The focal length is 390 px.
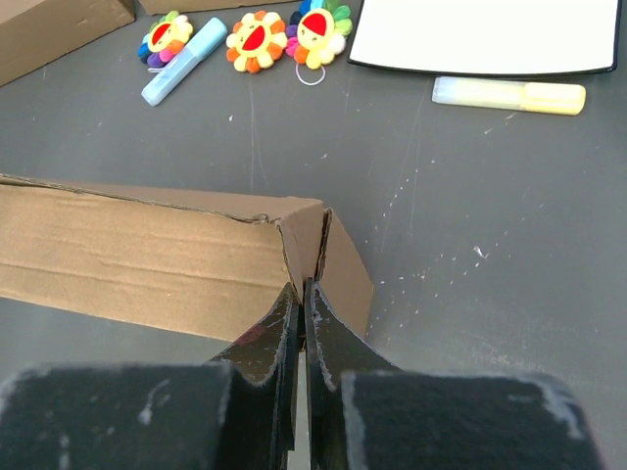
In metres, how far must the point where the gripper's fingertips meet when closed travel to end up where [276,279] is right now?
0.012

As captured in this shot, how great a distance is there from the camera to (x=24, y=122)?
0.475 meters

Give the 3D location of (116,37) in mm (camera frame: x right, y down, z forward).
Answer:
(-242, -246, 465)

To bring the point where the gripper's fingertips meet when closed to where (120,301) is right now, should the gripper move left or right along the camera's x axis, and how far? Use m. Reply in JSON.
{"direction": "left", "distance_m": 0.081}

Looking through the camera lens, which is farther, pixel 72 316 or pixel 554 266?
pixel 72 316

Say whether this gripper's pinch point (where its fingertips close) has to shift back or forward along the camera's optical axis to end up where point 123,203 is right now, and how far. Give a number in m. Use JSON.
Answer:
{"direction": "forward", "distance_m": 0.031}

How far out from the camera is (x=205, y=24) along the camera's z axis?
0.432 meters

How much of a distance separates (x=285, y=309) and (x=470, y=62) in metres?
0.310

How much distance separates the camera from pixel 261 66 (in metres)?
0.389

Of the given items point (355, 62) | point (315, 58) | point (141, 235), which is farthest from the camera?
point (315, 58)

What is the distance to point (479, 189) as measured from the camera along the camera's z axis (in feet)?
1.048

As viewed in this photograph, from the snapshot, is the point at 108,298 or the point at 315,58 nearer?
the point at 108,298

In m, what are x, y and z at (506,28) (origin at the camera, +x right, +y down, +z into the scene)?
(0.165, -0.180, 0.325)

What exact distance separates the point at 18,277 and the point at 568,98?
1.274ft

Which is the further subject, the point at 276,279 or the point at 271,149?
the point at 271,149

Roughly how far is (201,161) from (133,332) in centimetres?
18.3

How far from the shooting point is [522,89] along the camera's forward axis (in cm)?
31.2

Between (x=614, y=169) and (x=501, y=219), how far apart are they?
9.3 centimetres

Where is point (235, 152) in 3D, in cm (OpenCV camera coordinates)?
(-7.9, -8.7, 38.7)

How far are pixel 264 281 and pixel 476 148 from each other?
0.835 ft

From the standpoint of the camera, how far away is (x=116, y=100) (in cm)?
44.3

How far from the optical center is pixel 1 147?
0.475 m

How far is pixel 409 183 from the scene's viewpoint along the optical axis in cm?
33.5

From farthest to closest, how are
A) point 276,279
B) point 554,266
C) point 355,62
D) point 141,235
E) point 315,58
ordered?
1. point 315,58
2. point 355,62
3. point 554,266
4. point 141,235
5. point 276,279

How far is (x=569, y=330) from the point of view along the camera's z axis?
0.282 meters

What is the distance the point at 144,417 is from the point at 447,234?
31.4cm

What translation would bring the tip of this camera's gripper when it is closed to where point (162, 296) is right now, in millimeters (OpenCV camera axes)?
(-61, 5, 15)
